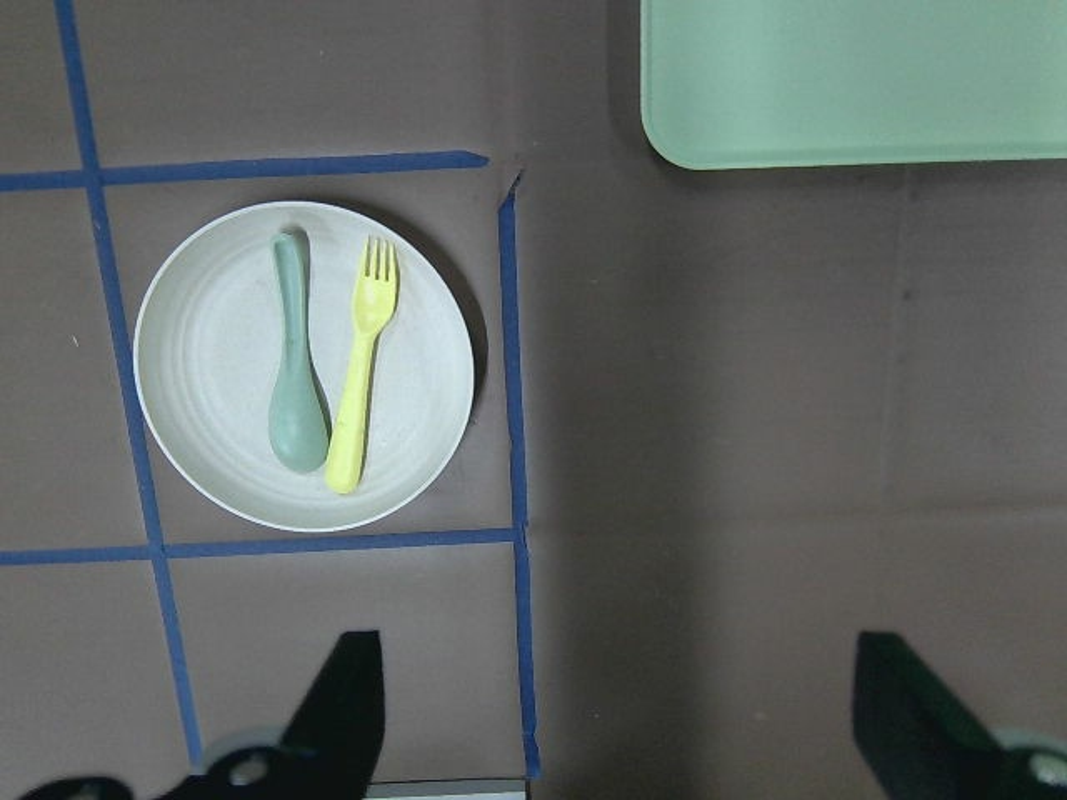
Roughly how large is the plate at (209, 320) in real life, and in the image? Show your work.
True size ≈ 20.0 cm
Opposite edges: (135, 366), (472, 366)
Size in pixels = 472 - 135 = 337 px
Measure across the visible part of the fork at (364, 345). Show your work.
True size ≈ 15.7 cm
Opposite edges: (336, 490), (385, 242)
Size in pixels = √((385 - 336)² + (490 - 242)²) = 253 px
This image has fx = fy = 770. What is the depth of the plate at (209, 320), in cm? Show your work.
Depth = focal length · true size / size in pixels = 770 · 20.0 / 337 = 45.7 cm
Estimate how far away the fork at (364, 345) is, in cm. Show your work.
Depth = focal length · true size / size in pixels = 770 · 15.7 / 253 = 47.8 cm
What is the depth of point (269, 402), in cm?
48.1
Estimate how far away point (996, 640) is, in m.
0.531
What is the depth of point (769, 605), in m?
0.520
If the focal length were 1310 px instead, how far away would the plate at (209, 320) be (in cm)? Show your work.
Depth = focal length · true size / size in pixels = 1310 · 20.0 / 337 = 77.7 cm
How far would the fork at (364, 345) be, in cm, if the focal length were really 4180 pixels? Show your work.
Depth = focal length · true size / size in pixels = 4180 · 15.7 / 253 = 259.4 cm
